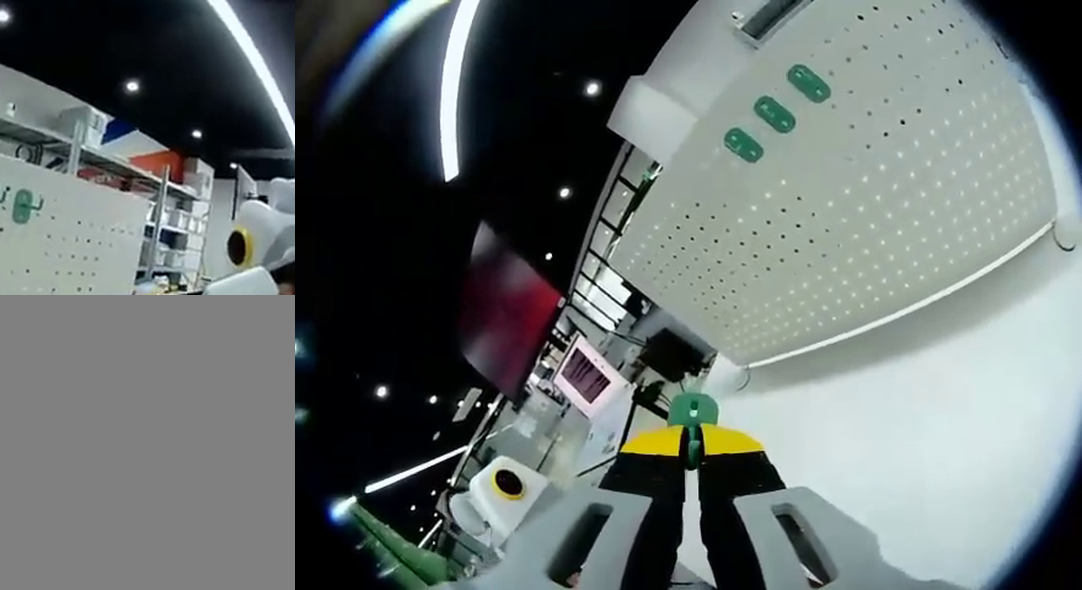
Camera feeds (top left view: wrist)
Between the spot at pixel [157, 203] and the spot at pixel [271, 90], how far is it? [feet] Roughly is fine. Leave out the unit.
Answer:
6
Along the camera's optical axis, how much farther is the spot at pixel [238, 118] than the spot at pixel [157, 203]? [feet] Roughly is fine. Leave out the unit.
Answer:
2
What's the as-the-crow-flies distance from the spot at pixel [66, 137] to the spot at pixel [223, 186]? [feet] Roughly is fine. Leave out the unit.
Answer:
12
